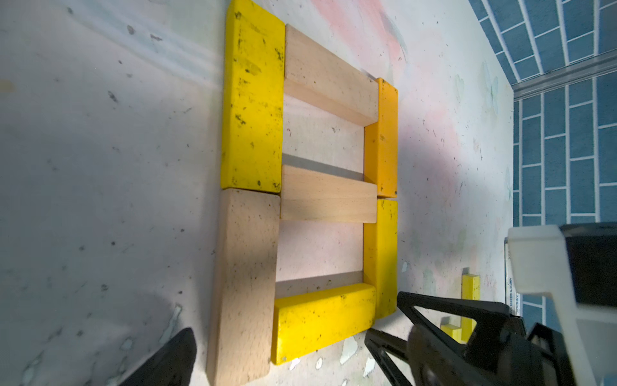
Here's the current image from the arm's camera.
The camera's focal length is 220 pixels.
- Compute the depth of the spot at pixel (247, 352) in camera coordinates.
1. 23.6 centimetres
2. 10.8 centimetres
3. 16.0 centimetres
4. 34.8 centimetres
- 2
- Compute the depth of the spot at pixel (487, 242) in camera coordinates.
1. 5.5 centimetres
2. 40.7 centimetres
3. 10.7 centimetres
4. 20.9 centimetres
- 2
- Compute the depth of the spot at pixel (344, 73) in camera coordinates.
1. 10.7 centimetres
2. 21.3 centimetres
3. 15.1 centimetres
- 3
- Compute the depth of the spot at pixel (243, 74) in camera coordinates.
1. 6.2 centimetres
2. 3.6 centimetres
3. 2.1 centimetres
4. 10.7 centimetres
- 4
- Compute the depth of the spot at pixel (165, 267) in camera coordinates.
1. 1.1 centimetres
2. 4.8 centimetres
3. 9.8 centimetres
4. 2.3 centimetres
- 3
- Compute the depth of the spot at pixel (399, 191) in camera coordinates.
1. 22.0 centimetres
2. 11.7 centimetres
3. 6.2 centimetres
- 1
